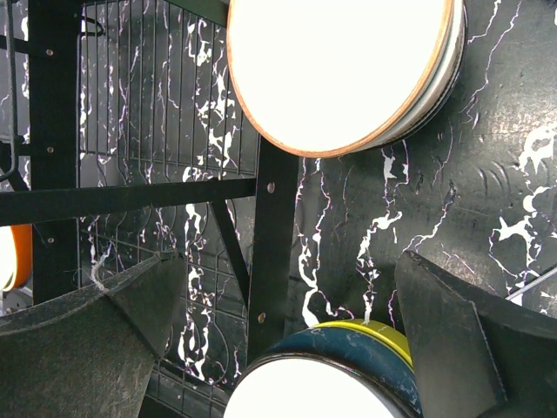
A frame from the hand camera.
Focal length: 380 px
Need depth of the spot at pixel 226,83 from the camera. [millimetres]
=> approx. 337 millimetres
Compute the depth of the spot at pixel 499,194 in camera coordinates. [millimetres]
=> approx. 224 millimetres
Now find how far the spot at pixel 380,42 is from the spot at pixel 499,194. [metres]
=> approx. 0.133 metres
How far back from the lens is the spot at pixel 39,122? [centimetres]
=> approx. 39.6 centimetres
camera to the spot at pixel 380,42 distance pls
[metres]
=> approx. 0.153 metres
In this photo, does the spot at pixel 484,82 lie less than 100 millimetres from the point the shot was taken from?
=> no
